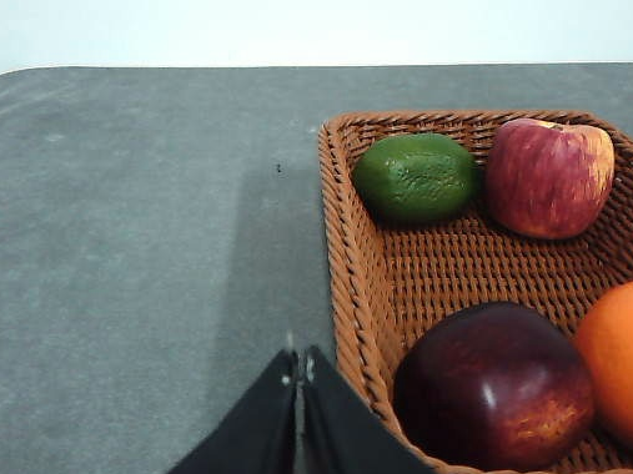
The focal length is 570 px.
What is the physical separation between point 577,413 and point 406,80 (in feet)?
1.79

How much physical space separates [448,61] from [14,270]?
0.56 meters

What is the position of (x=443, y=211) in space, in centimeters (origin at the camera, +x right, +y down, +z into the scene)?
(7.9, -1.6, 35.3)

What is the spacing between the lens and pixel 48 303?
1.065 feet

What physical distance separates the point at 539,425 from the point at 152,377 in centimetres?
17.8

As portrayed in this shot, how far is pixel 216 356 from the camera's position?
0.29 metres

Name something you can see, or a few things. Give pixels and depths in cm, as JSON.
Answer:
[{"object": "basket", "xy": [361, 293], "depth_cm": 22.9}, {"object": "dark red apple", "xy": [495, 387], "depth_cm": 19.0}, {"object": "red-yellow apple", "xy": [547, 177], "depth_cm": 32.2}]

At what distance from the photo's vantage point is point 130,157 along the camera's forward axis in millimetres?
489

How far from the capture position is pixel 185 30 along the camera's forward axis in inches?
27.05

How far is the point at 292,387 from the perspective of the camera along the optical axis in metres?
0.11

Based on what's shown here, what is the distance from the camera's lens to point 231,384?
0.905ft

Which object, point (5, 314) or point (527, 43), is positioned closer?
point (5, 314)

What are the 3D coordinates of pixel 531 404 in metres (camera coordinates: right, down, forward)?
(0.070, 0.055, 0.188)

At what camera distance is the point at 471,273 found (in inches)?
13.06

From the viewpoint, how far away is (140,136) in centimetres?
53.1

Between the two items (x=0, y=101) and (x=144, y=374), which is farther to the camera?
(x=0, y=101)

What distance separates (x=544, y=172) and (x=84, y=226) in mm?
301

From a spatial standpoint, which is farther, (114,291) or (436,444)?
(114,291)
